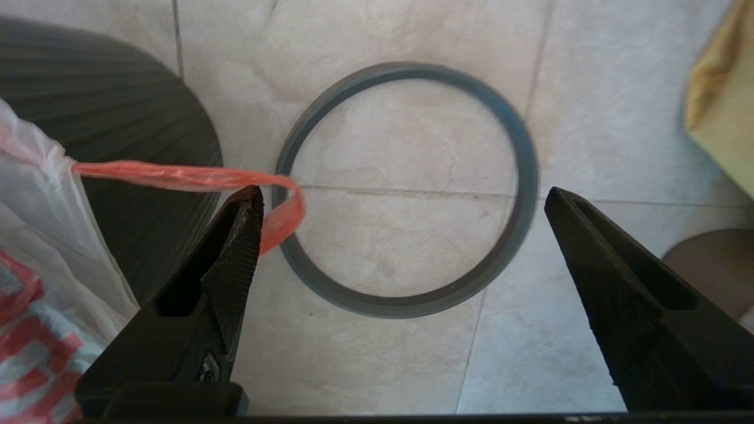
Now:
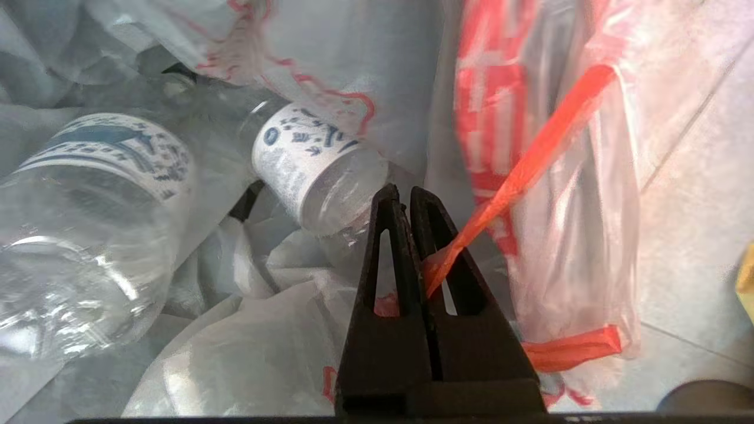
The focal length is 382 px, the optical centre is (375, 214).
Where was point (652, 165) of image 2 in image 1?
[535, 25]
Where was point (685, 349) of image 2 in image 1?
[659, 212]
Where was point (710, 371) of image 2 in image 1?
[696, 226]
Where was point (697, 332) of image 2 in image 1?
[665, 190]
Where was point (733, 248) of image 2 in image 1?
[670, 85]
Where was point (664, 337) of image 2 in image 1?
[630, 208]
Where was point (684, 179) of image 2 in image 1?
[579, 27]
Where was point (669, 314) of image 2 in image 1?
[626, 182]
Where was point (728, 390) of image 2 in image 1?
[719, 239]
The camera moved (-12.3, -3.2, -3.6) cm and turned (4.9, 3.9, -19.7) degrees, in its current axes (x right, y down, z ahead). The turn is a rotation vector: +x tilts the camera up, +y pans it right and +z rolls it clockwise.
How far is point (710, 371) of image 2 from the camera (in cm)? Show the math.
Same point in image 1: (696, 226)
Lens distortion: small
With the camera's turn undone = (696, 226) rotated by (-4.9, -3.9, 19.7) degrees = (633, 357)
Parallax in x = 633 - 710 = -77 px
Pixels from centre = 633 - 375 = 258 px
Depth = (focal length · move right - pixels from centre · move ahead) / parallax = (382 · (-12.3) - 258 · (-3.6)) / (-77) = (-4698.6 - (-928.8)) / (-77) = -3769.8 / (-77) = 49.0 cm
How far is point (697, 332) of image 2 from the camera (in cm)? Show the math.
Same point in image 1: (665, 190)
Lens distortion: too large to triangulate
Estimated depth ≈ 45.8 cm
